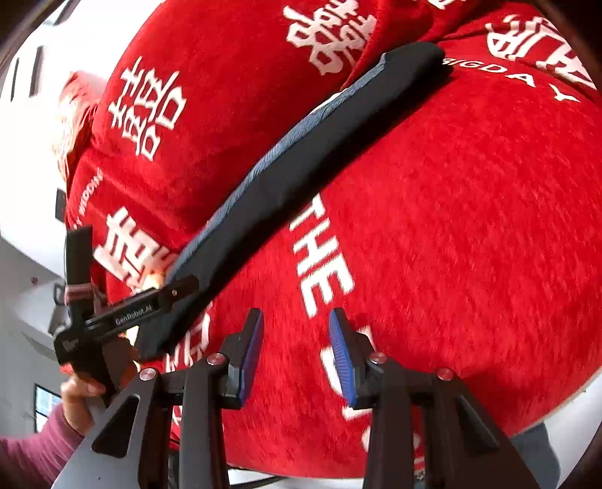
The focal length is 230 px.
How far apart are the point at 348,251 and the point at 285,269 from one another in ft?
0.203

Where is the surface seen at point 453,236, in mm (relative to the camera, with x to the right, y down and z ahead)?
(86, -10, 105)

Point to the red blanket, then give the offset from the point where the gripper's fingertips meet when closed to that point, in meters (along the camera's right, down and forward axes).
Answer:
[452, 225], offset (0.087, -0.054, -0.022)

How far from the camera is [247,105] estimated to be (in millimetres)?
379

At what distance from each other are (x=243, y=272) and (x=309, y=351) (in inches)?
5.09

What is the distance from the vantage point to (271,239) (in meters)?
0.233

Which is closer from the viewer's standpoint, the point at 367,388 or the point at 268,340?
the point at 367,388

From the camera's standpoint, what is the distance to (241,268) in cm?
25.4

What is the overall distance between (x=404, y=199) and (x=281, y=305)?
0.121 m

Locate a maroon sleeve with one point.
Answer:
(37,443)

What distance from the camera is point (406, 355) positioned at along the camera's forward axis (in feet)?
0.323

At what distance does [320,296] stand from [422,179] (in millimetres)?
108

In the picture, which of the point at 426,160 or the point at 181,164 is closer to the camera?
the point at 426,160

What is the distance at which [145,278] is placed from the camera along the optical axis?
2.351ft

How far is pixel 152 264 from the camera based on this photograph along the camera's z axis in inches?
27.27

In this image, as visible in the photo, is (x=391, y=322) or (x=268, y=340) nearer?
(x=391, y=322)

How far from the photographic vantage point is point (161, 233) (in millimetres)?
626

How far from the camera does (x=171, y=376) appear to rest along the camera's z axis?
0.070m

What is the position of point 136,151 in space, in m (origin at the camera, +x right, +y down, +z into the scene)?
(-0.418, -0.276, 0.456)

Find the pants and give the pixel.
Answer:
[301, 165]
